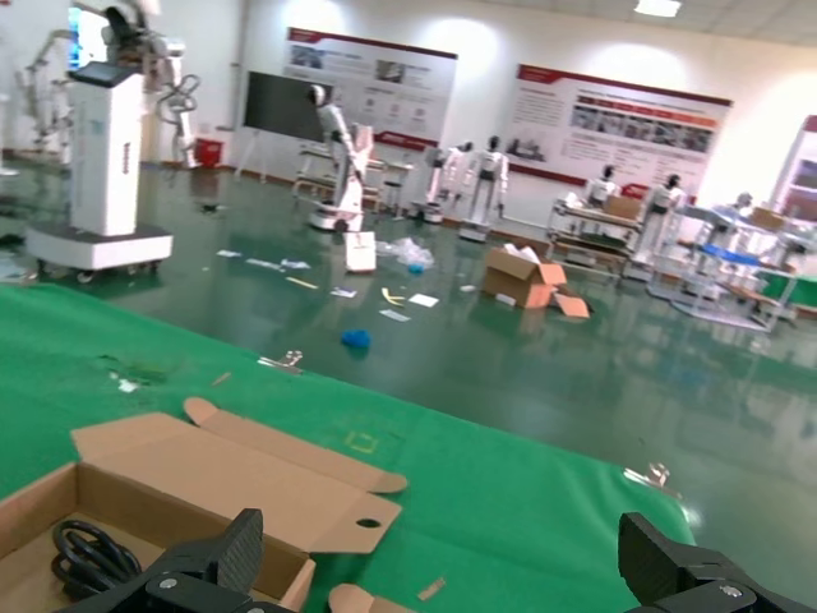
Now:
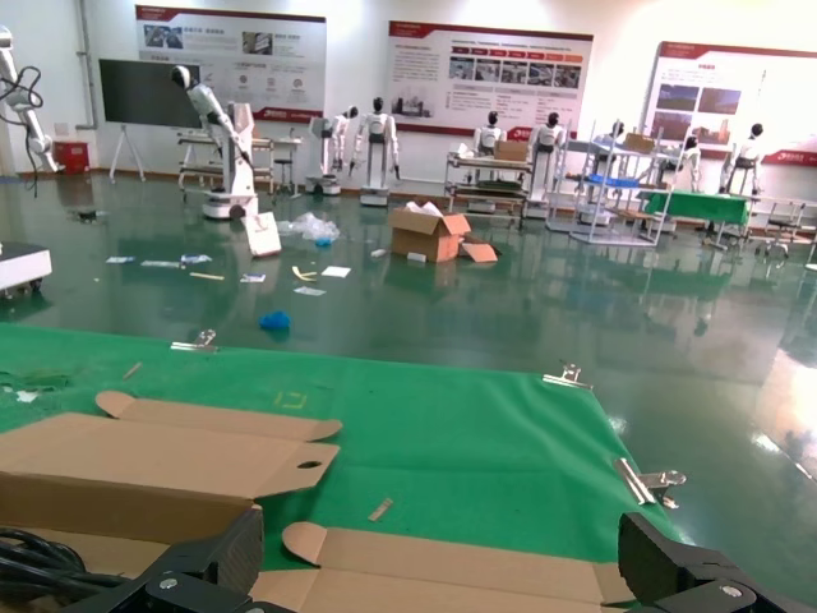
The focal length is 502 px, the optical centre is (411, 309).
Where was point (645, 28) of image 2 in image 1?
[792, 99]
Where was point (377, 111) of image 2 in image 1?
[491, 149]
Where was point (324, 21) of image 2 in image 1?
[456, 57]
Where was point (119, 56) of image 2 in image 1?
[266, 70]
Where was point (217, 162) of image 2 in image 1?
[332, 176]
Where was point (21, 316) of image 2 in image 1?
[137, 289]
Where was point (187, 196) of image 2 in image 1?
[298, 203]
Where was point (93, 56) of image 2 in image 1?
[244, 68]
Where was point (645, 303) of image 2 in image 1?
[745, 391]
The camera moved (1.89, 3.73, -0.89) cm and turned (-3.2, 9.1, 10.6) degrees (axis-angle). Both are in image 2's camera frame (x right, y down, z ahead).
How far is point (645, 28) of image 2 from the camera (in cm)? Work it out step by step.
In image 1: (792, 99)
Lens distortion: small
Corrected for the turn = (792, 99) rotated by (3.2, -9.1, -10.6) degrees = (645, 31)
Parallax in y = 31 − 28 = 3 px, too small to triangulate
Depth by eye ≈ 560.1 cm
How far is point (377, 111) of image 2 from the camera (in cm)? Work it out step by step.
In image 1: (491, 149)
Lens distortion: small
Corrected for the turn = (491, 149) rotated by (3.2, -9.1, -10.6) degrees = (378, 114)
Parallax in y = 114 − 111 = 3 px, too small to triangulate
Depth by eye ≈ 604.9 cm
